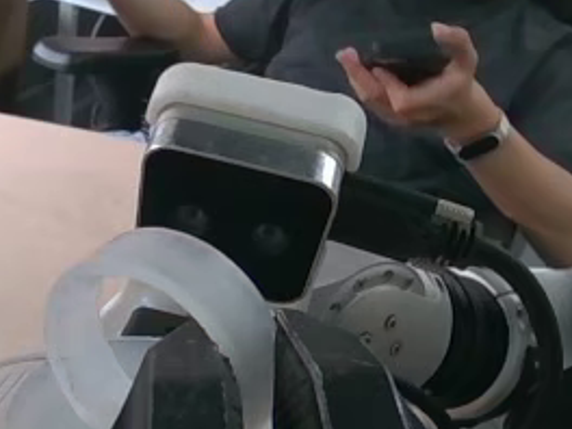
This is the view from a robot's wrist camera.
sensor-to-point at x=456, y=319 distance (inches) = 12.6
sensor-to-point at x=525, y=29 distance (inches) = 39.8
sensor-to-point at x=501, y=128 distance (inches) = 34.2
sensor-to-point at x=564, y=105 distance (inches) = 38.9
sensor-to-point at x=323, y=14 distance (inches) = 41.1
